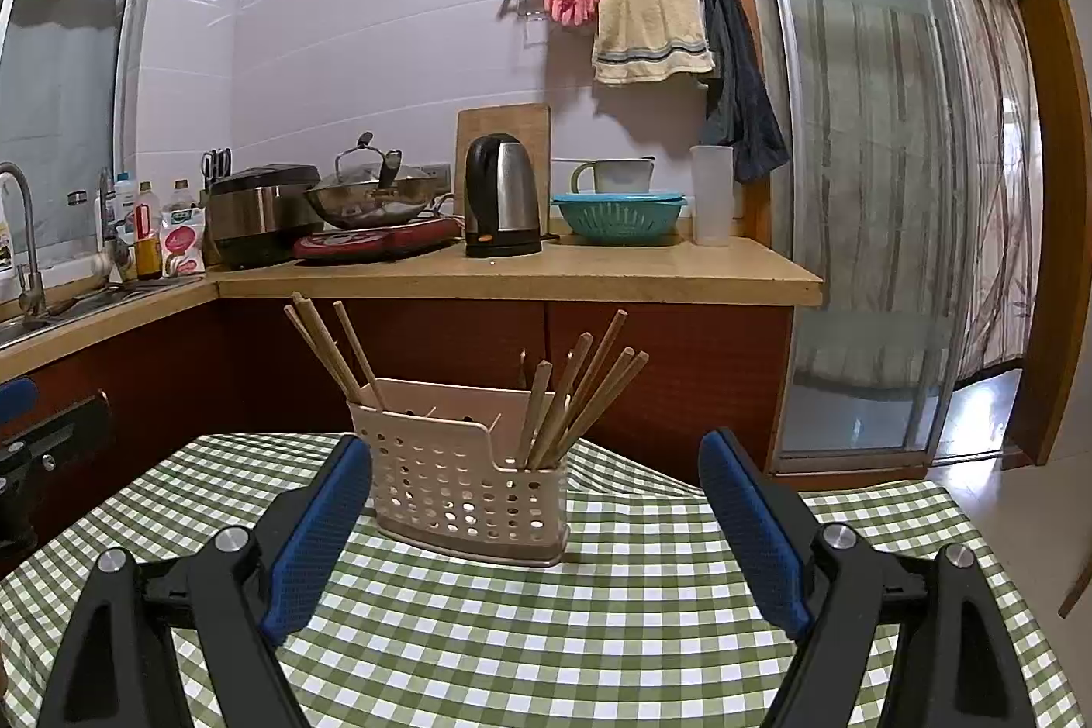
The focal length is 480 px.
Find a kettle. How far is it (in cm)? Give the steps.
Pixel: (501, 195)
Edge pixels: (465, 195), (536, 194)
Size in the image = √((536 − 465)² + (195 − 194)²) = 71 px
Physical size ≈ 13.6 cm
Depth = focal length × physical size ÷ size in the image = 480 × 13.6 ÷ 71 = 91.9 cm
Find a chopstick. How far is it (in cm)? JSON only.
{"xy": [523, 443], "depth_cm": 35.6}
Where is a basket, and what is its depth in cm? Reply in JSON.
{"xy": [445, 486], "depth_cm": 37.1}
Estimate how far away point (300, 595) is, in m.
0.07
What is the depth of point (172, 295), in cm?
73.9
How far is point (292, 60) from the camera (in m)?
1.30
